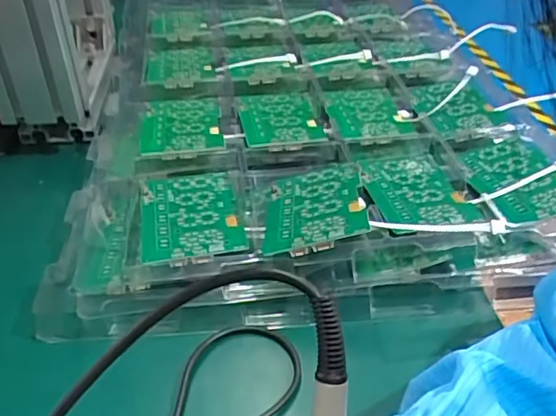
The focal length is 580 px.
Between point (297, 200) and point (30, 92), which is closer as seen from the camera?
point (297, 200)

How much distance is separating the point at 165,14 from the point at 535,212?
25.77 inches

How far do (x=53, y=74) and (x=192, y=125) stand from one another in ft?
0.481

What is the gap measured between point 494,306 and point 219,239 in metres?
0.229

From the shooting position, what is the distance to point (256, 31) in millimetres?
860

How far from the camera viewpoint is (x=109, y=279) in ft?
1.535

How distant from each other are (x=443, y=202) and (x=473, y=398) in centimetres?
24.9

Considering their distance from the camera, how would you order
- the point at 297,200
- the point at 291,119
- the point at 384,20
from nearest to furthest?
the point at 297,200
the point at 291,119
the point at 384,20

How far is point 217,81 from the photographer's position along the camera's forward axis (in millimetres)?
711

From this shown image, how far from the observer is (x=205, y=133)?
60.1cm

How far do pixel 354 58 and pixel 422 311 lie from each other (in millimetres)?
410

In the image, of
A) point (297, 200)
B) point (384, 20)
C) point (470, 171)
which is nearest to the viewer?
point (297, 200)

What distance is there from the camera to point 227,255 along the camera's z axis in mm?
435

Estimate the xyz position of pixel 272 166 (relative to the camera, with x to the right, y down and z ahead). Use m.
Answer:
(-0.005, -0.042, 0.582)

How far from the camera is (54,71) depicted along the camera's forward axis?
60.1cm

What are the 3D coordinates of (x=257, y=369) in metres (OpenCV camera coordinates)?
(-0.014, 0.115, 0.412)

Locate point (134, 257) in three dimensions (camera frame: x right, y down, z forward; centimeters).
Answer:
(-12.0, 4.2, 49.1)

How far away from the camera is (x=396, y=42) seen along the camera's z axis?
82.8 cm

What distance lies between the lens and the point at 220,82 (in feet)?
2.314

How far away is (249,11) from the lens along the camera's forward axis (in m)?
0.929

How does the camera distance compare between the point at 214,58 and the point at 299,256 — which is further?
the point at 214,58

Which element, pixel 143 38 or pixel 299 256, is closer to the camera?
pixel 299 256

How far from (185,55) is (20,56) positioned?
259 mm
